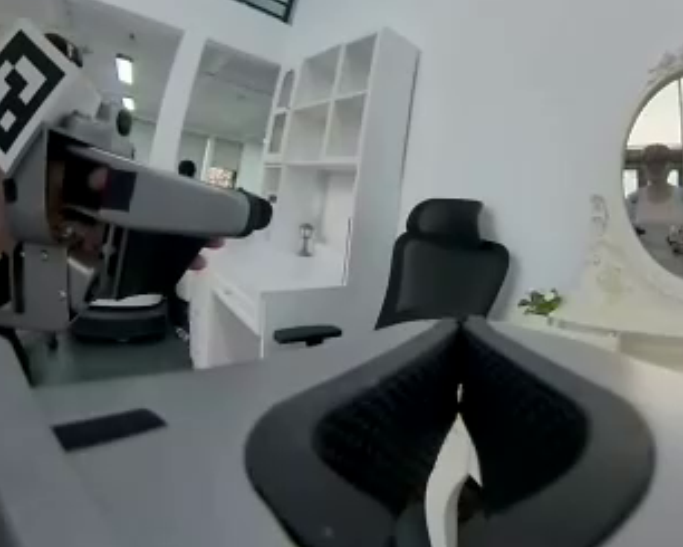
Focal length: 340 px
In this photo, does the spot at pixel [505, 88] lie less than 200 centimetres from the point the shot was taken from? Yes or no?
Yes

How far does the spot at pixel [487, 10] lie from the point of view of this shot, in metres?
1.032 metres

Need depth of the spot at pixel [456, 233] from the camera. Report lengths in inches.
44.0 inches

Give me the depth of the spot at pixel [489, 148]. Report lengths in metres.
1.106 metres

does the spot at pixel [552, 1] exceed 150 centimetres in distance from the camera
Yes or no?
No

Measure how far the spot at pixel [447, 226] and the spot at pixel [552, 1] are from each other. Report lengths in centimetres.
95.7 centimetres

